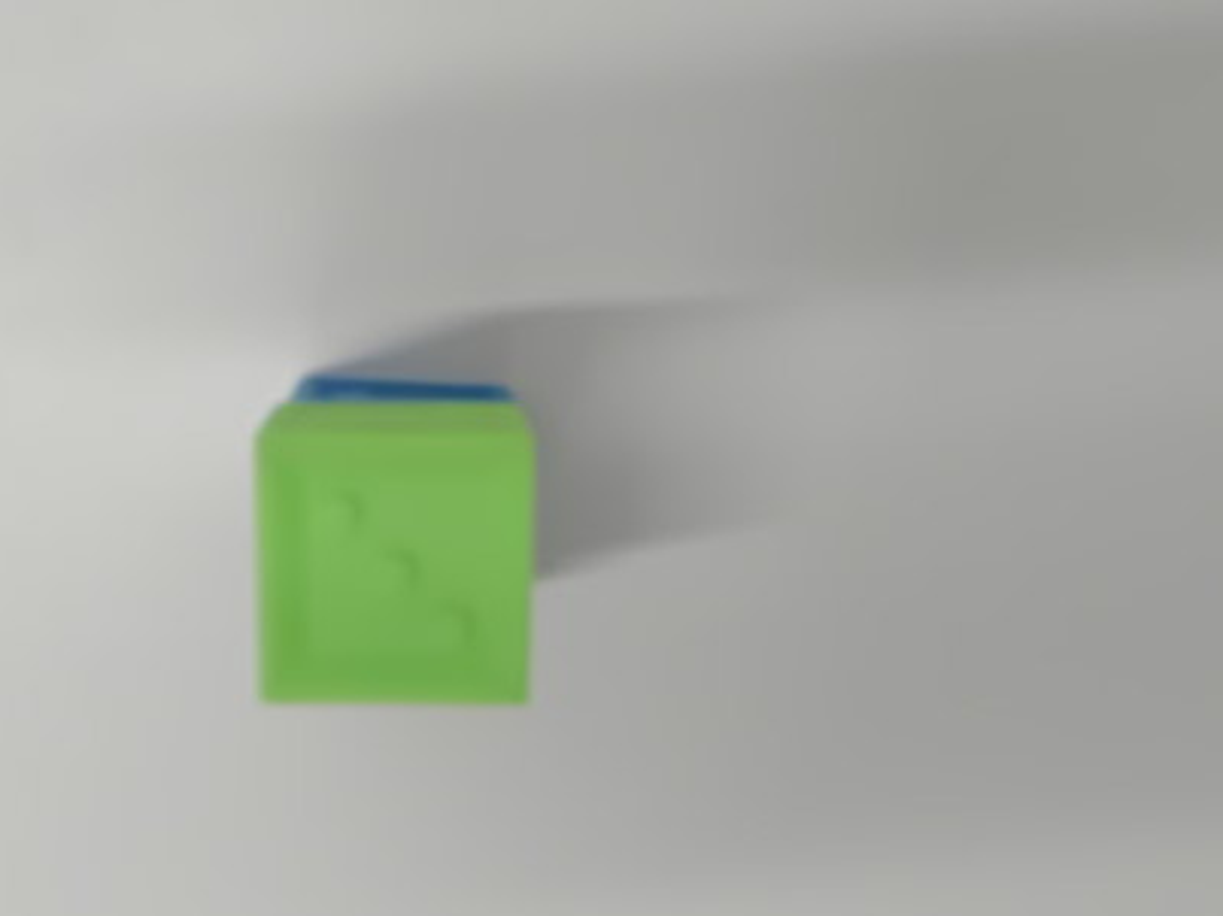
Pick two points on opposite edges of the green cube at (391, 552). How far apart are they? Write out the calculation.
Real size ≈ 5.2 cm
Opposite edges: (259, 552), (532, 552)
Apparent size = 532 - 259 = 273 px
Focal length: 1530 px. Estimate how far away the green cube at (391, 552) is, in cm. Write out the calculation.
Distance = focal length · real size / apparent size = 1530 · 5.2 / 273 = 29.1 cm
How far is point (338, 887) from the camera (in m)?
0.432
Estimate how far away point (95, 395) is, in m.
0.393
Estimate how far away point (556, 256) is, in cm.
38.2
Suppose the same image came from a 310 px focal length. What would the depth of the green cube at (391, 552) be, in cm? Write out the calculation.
Distance = focal length · real size / apparent size = 310 · 5.2 / 273 = 5.9 cm
